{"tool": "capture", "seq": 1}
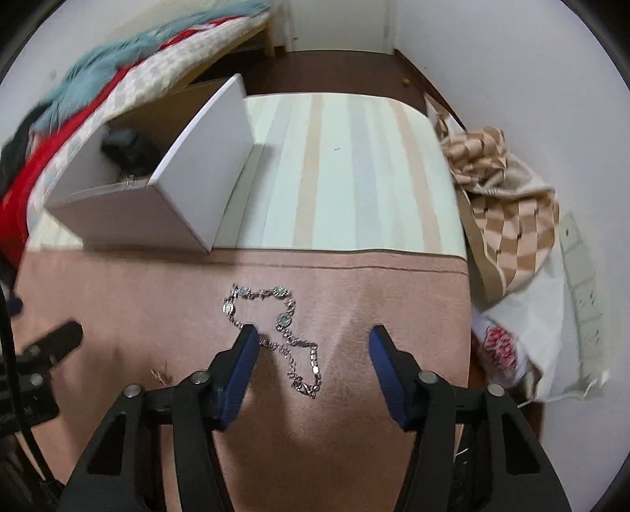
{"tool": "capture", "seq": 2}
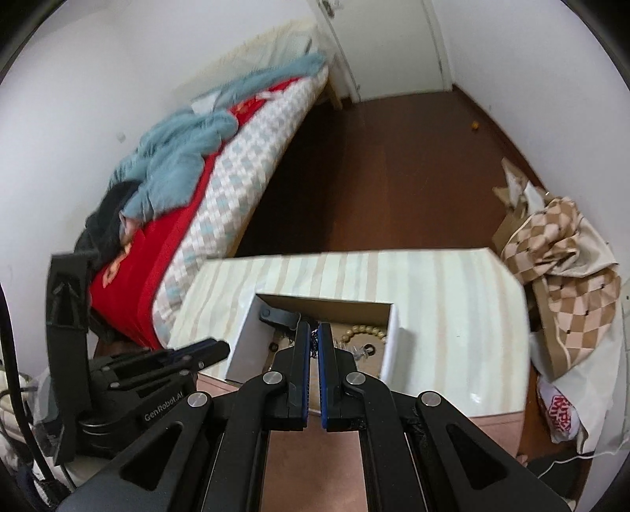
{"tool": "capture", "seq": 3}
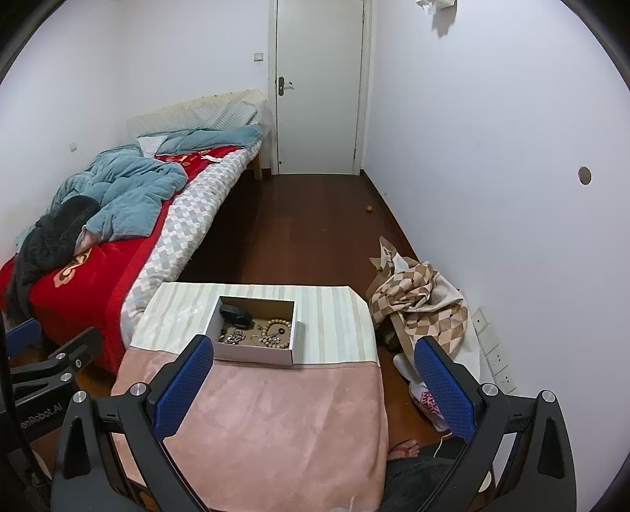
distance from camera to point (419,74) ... 95.3cm
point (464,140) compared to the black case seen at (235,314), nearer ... the black case seen at (235,314)
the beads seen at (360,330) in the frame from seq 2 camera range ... 29.1cm
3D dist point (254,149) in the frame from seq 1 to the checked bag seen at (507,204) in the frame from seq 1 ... 56.2cm
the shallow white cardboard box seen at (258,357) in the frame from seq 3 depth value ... 45.0cm
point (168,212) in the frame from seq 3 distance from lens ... 84.9cm
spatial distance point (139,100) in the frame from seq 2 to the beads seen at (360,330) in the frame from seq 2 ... 268.9cm
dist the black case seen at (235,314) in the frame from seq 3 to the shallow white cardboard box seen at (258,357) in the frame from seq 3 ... 11.1cm
